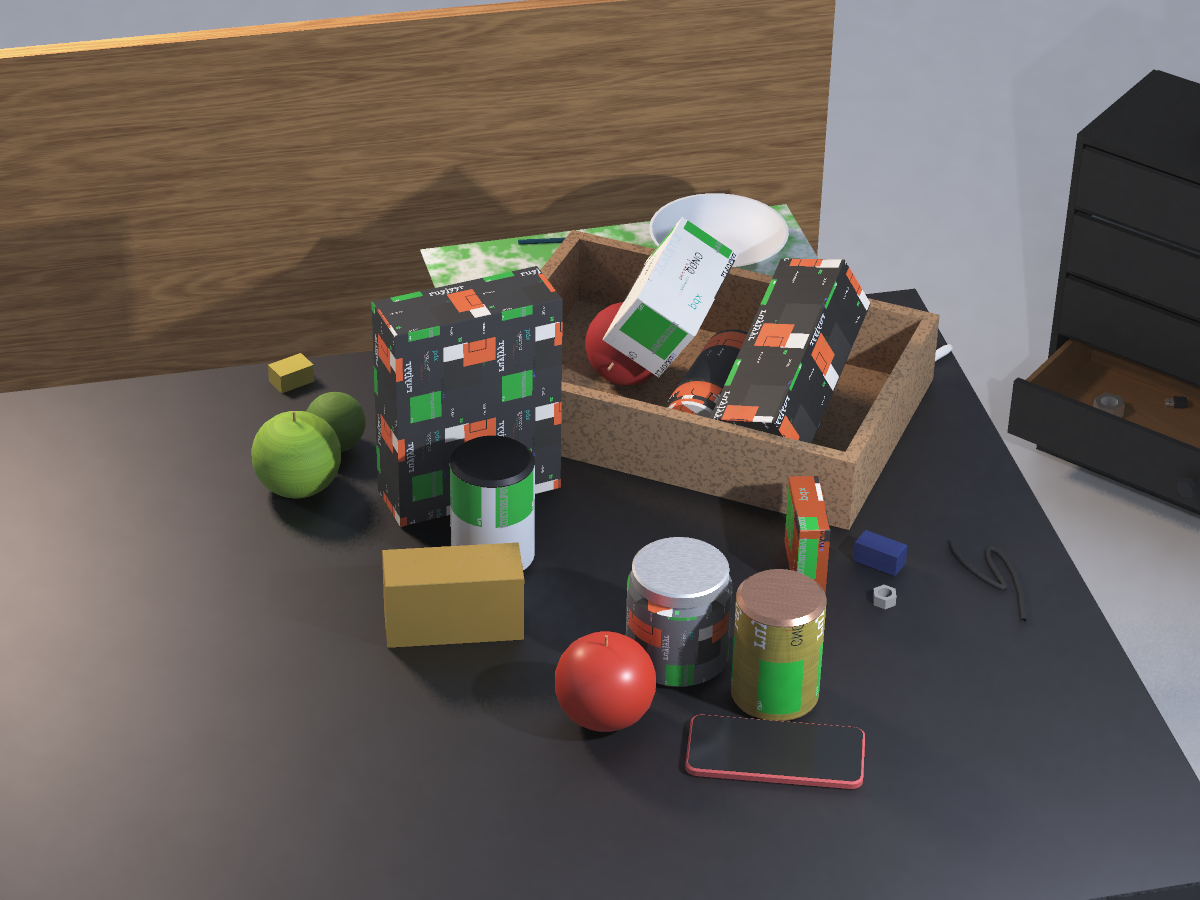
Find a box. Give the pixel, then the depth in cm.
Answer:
(795, 349), 266.0 cm

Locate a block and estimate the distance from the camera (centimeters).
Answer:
(453,594), 247.6 centimeters

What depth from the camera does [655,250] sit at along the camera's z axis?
2.79 meters

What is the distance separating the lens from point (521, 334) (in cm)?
256.9

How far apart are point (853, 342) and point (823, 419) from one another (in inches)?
3.63

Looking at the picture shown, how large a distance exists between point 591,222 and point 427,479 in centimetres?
71.4

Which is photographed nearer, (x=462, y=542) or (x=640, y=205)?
(x=462, y=542)

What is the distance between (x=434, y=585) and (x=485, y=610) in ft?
0.17

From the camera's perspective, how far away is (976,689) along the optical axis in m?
2.47

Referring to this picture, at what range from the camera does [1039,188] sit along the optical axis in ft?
16.07

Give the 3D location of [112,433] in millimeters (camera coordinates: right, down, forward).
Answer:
(-458, -15, 2747)

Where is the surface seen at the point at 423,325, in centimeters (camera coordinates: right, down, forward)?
(-15.2, -10.8, 252.8)

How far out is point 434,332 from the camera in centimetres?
252.9

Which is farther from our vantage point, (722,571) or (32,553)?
(32,553)

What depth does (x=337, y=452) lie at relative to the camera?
2650 millimetres

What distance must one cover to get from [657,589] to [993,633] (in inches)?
12.57

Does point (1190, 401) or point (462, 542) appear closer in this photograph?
point (462, 542)

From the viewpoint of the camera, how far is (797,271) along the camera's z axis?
272.1 cm

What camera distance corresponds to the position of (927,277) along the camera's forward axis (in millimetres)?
4670
